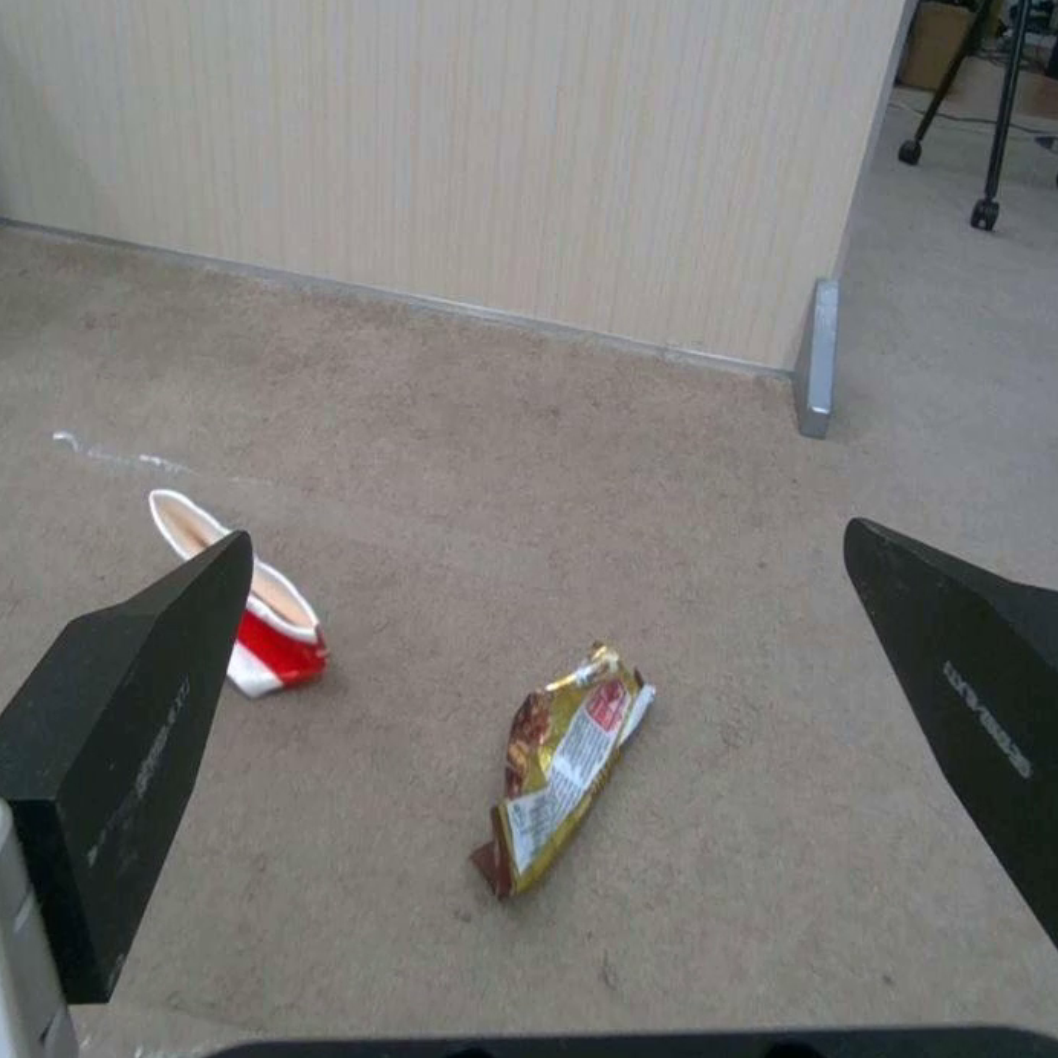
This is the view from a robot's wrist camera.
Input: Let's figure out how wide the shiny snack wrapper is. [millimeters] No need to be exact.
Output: About 69 mm
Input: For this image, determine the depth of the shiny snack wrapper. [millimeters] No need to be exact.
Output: About 523 mm
